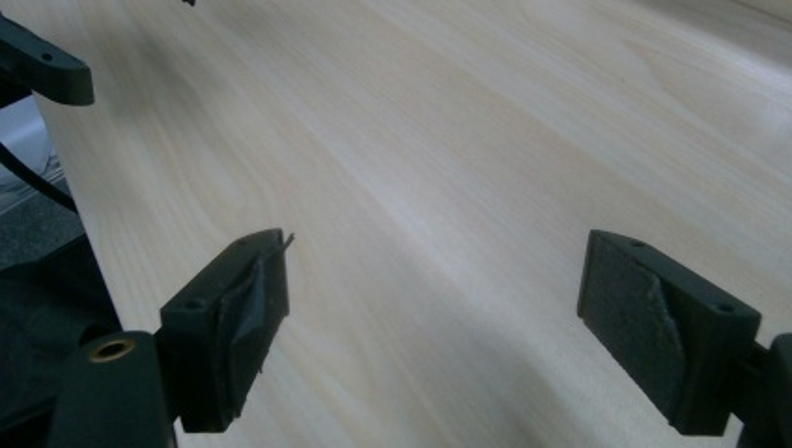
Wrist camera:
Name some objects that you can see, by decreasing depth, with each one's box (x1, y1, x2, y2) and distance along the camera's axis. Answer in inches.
1. black plastic part: [0, 15, 93, 106], 5.8 in
2. black plastic part: [577, 231, 760, 435], 3.4 in

